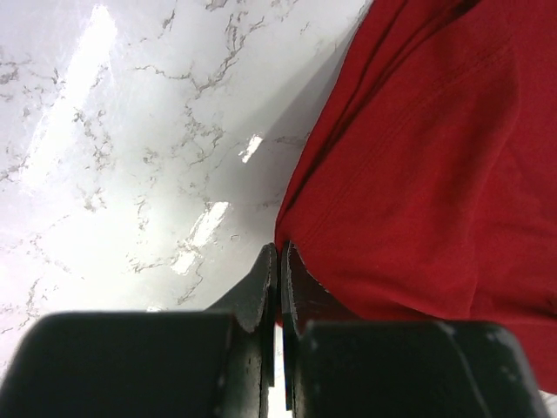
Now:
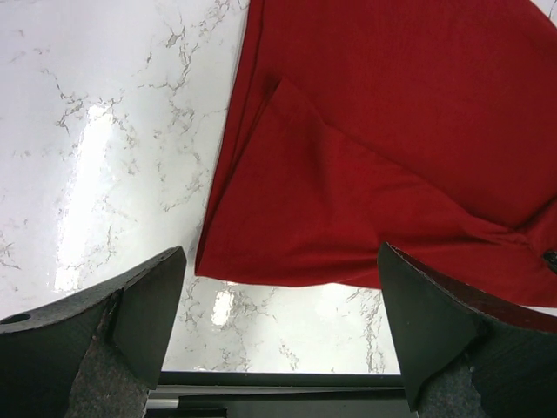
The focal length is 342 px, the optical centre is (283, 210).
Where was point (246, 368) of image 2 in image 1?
out of view
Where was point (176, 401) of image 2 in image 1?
out of view
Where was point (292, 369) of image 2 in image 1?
out of view
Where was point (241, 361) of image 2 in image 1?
out of view
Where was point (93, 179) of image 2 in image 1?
[18, 207]
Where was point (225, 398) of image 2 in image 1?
out of view
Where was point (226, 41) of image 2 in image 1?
[314, 28]
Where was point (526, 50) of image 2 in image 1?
out of view
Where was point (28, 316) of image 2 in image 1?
on the gripper
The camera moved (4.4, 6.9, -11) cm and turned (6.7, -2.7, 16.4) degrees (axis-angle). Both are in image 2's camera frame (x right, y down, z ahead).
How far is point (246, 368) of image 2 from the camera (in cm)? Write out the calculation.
Same point in image 1: out of view, so can't triangulate
Depth by eye ≈ 34.5 cm
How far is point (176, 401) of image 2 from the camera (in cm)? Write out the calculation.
Same point in image 1: out of view, so can't triangulate
Depth by eye ≈ 32.6 cm
